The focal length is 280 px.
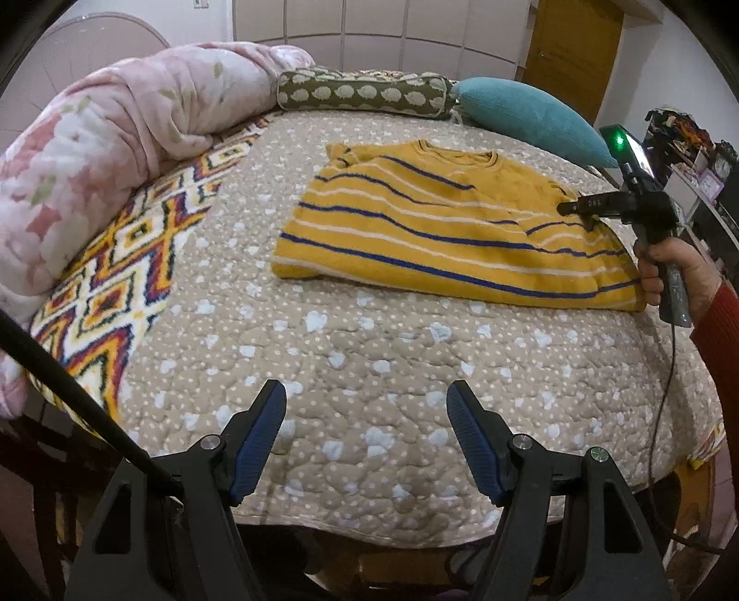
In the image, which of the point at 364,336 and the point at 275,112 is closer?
the point at 364,336

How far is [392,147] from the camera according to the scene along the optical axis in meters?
0.392

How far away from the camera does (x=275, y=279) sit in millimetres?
239

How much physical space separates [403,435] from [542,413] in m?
0.109

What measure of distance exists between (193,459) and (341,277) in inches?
7.61

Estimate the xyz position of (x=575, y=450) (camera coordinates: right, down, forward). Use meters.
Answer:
(0.164, 0.111, 0.158)

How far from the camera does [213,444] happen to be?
74 millimetres

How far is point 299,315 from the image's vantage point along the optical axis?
216mm

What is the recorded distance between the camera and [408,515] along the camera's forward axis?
14.2 cm

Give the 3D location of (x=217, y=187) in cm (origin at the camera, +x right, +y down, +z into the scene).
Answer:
(-21.6, -17.5, 34.1)

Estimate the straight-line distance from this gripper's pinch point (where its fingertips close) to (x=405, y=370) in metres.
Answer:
0.068

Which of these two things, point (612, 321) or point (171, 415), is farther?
point (612, 321)

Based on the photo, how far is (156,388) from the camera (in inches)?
6.22

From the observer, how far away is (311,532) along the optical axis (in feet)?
0.451

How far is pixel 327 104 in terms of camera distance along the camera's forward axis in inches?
20.85

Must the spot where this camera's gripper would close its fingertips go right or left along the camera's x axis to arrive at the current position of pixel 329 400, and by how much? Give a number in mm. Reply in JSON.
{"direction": "left", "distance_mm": 24}

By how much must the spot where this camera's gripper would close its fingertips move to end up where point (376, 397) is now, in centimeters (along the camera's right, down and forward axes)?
(0.6, 2.2, 4.8)

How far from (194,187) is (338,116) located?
14.18 inches

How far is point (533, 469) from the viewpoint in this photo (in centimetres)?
6.3

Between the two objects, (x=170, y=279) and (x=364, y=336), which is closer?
(x=364, y=336)

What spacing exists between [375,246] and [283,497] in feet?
0.645

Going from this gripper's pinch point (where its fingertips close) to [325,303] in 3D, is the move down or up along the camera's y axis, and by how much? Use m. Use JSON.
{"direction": "up", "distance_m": 0.040}

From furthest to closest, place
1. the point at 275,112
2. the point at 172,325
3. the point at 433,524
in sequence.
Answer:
the point at 275,112
the point at 172,325
the point at 433,524

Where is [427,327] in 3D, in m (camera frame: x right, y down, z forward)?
(0.046, 0.013, 0.217)

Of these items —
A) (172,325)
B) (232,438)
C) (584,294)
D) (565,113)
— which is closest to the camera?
(232,438)

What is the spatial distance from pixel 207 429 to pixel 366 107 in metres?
0.665

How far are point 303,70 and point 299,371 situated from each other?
27.24 inches
